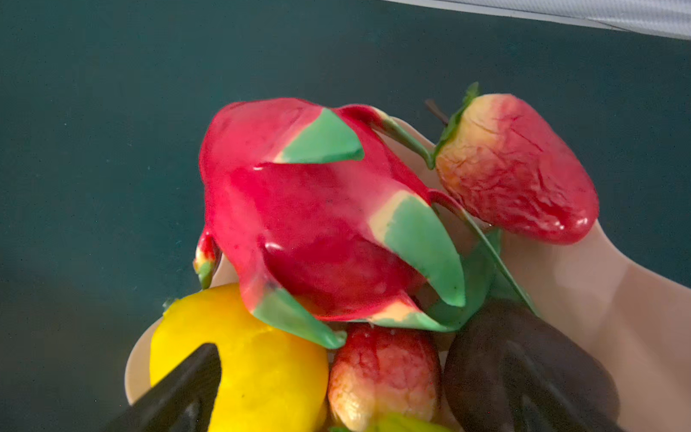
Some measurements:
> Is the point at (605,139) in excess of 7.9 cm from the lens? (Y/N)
Y.
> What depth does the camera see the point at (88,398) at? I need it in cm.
21.3
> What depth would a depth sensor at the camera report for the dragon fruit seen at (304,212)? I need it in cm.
9.9
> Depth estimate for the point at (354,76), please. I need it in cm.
20.7
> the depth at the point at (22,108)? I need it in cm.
22.6
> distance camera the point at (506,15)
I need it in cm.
20.0
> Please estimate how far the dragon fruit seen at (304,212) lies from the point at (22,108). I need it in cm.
27.8
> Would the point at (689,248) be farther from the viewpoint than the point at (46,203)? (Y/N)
N.
